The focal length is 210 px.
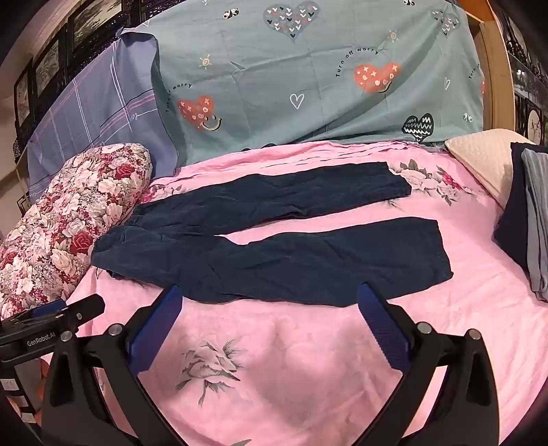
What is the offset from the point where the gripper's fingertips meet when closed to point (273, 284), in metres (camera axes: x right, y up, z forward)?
(0.002, -0.034, 0.111)

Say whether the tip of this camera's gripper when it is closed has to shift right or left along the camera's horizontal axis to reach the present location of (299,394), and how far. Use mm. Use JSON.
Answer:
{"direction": "right", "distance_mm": 25}

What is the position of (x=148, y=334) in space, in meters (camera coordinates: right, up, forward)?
(-0.052, -0.047, 0.070)

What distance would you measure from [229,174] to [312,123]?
0.932 feet

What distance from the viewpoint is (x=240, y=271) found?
25.5 centimetres

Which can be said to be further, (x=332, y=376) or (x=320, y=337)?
(x=320, y=337)

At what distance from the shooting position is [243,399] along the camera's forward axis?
14.7cm

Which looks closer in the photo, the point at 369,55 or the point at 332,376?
the point at 332,376

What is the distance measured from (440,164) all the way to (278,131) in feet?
1.66

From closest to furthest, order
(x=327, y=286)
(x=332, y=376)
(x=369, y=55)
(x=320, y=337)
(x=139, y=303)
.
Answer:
(x=332, y=376)
(x=320, y=337)
(x=327, y=286)
(x=139, y=303)
(x=369, y=55)

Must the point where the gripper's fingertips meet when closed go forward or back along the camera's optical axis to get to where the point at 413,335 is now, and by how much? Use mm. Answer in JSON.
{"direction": "back", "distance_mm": 70}

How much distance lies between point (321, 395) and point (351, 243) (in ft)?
0.66

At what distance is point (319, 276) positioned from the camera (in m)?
0.25

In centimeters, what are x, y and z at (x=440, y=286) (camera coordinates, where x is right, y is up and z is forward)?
(21.5, -7.9, 19.4)

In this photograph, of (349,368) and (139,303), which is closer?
(349,368)

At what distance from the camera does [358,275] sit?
0.780ft

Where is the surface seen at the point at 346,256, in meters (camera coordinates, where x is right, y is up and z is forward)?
(0.100, -0.043, 0.267)

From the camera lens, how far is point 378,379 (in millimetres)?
138

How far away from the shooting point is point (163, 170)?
0.65 m

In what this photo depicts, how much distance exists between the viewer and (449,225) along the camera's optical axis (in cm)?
27.7

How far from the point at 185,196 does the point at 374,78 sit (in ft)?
2.05

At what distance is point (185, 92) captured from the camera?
21.65 inches

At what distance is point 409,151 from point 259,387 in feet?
2.22

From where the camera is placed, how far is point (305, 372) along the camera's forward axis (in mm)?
165

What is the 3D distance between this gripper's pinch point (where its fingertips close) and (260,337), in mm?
117

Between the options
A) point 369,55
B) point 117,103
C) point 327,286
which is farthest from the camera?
point 117,103

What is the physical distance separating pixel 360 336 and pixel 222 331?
154mm
